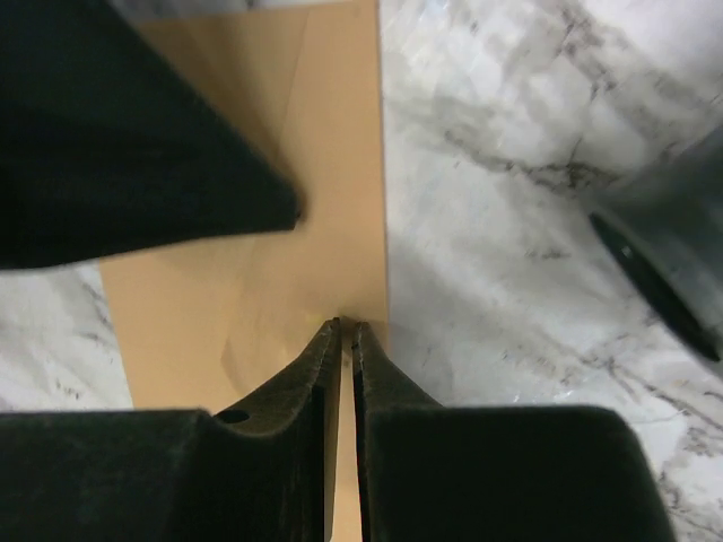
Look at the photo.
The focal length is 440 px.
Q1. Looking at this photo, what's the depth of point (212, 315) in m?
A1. Approximately 0.16 m.

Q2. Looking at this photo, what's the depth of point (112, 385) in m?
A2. Approximately 0.19 m.

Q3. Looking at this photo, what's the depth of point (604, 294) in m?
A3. Approximately 0.13 m.

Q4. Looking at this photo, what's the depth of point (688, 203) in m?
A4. Approximately 0.08 m.

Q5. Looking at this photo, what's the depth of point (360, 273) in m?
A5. Approximately 0.15 m.

